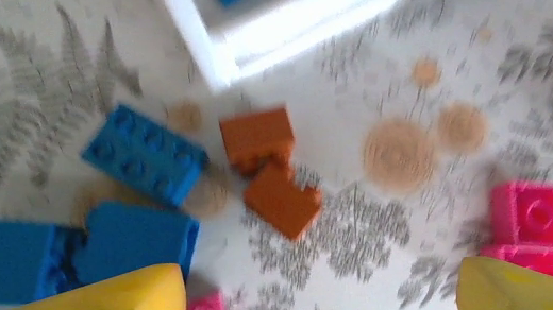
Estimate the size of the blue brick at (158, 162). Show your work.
Physical size ≈ 4.9 cm
Edge pixels: (100, 130), (195, 183)
Apparent size = √((195 − 100)² + (183 − 130)²) = 109 px
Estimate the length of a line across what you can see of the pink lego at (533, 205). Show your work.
Physical size ≈ 3.0 cm
Edge pixels: (530, 244), (535, 184)
Apparent size = √((535 − 530)² + (244 − 184)²) = 60 px
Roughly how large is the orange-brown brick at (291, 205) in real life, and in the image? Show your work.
Physical size ≈ 3.1 cm
Edge pixels: (255, 178), (312, 221)
Apparent size = √((312 − 255)² + (221 − 178)²) = 71 px
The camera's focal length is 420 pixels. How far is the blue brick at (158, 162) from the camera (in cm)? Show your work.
Depth = focal length × physical size ÷ apparent size = 420 × 4.9 ÷ 109 = 18.9 cm
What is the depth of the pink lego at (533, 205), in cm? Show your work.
Depth = focal length × physical size ÷ apparent size = 420 × 3.0 ÷ 60 = 21.0 cm
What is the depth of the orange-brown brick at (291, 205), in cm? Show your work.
Depth = focal length × physical size ÷ apparent size = 420 × 3.1 ÷ 71 = 18.3 cm
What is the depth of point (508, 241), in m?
0.203
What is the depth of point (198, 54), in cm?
17.9
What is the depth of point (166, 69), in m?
0.224
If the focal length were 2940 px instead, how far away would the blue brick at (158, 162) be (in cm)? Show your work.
Depth = focal length × physical size ÷ apparent size = 2940 × 4.9 ÷ 109 = 132.2 cm
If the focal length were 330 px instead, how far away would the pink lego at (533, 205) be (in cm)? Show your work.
Depth = focal length × physical size ÷ apparent size = 330 × 3.0 ÷ 60 = 16.5 cm
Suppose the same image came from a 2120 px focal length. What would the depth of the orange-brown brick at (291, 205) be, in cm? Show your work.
Depth = focal length × physical size ÷ apparent size = 2120 × 3.1 ÷ 71 = 92.6 cm
